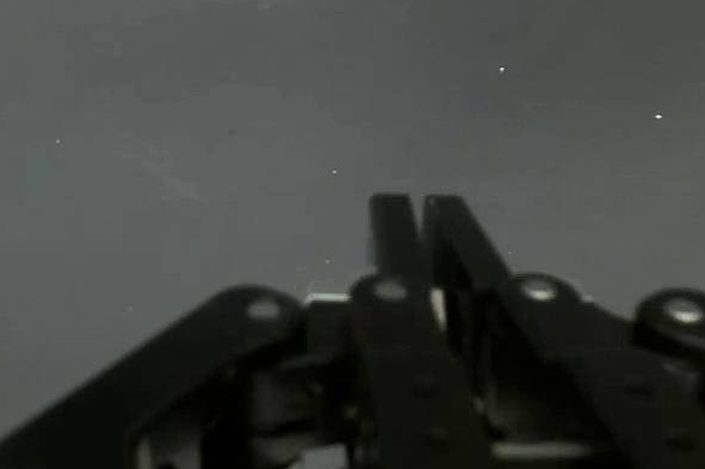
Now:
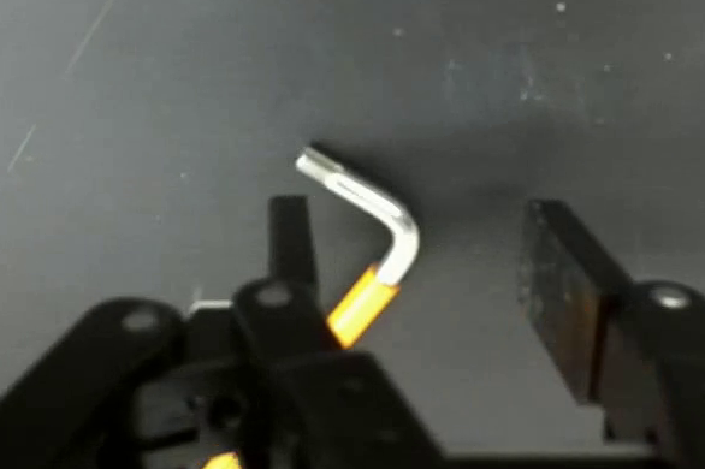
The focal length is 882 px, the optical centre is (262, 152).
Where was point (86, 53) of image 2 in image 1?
out of view
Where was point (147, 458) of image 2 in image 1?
on the gripper
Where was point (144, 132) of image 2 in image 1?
out of view
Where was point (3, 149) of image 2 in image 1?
out of view
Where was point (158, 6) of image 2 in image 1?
out of view
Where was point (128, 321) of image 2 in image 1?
on the gripper
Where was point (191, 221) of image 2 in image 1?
out of view
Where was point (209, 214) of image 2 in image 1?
out of view
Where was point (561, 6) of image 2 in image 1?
out of view
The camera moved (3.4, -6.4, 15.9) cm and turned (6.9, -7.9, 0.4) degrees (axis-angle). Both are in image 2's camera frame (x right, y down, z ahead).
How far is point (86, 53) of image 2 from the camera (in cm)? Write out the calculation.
In image 1: out of view, so can't triangulate
Estimated depth ≈ 19.0 cm
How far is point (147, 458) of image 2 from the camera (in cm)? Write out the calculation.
In image 1: it moves with the camera, so can't triangulate
Estimated depth ≈ 11.7 cm
